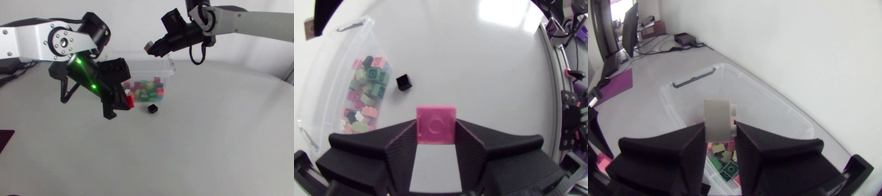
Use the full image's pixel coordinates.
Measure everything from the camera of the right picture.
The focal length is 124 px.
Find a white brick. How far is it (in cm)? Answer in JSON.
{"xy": [718, 119], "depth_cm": 10.0}
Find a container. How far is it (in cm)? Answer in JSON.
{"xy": [772, 106], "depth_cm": 24.4}
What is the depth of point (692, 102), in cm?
33.2
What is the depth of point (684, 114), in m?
0.331
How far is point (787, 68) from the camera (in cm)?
44.6
